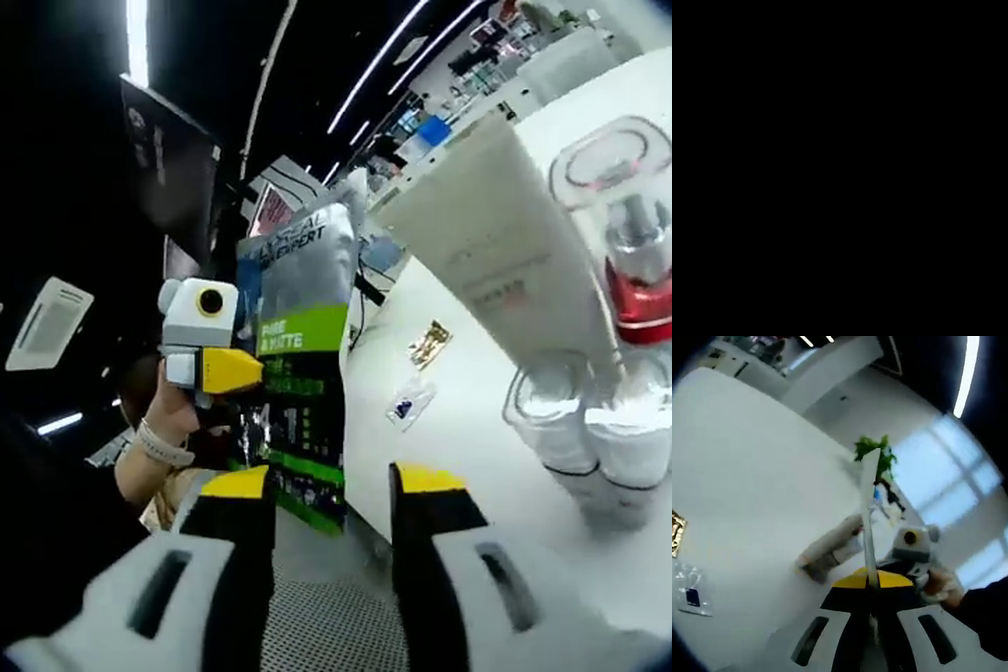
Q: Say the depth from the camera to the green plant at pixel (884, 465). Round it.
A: 1.0 m.
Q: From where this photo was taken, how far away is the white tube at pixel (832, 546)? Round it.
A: 0.2 m.
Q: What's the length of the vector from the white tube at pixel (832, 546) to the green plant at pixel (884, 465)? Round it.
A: 0.9 m.
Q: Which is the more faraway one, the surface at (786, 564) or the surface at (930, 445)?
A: The surface at (930, 445).
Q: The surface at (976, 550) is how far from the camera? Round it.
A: 1.7 m.
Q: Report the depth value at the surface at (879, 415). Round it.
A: 2.3 m.
